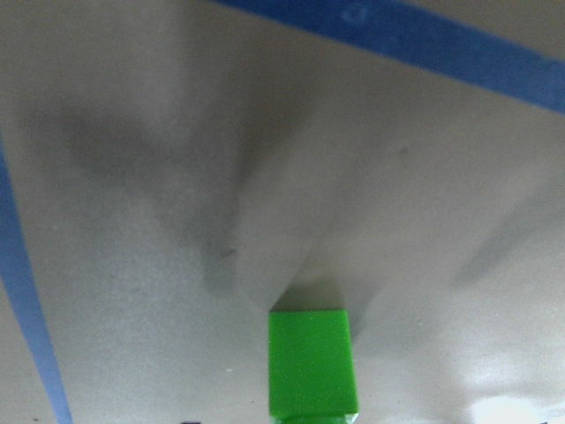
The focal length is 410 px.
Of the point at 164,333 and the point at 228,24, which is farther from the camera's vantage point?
the point at 164,333

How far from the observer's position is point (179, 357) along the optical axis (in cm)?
20.1

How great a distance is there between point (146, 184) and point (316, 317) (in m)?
0.09

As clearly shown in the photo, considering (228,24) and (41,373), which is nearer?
(228,24)

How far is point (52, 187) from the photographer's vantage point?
10.4 centimetres

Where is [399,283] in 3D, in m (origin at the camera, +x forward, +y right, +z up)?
(0.151, 0.043, -0.027)

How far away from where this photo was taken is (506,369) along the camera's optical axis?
0.24 meters

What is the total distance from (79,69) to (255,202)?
5.2 centimetres

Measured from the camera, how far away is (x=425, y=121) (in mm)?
92

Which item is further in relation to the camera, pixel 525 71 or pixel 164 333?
pixel 164 333

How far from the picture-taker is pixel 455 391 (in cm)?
27.3

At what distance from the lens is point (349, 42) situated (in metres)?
0.08

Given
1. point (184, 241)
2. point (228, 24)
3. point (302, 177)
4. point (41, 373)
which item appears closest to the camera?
point (228, 24)

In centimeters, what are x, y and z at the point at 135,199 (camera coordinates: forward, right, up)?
(10.8, -3.9, 0.3)

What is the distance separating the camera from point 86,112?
8.6 cm

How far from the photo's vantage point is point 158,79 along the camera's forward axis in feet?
0.27

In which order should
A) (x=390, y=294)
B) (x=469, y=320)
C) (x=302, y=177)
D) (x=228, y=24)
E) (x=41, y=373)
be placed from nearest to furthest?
1. (x=228, y=24)
2. (x=302, y=177)
3. (x=390, y=294)
4. (x=469, y=320)
5. (x=41, y=373)

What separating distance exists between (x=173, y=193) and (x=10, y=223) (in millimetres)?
49

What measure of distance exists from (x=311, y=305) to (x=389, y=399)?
16.4 cm

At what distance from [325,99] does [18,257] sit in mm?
107

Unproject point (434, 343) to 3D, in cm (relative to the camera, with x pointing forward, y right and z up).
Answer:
(20.0, 7.4, -6.5)

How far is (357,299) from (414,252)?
36mm

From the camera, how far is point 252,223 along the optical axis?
4.68 inches
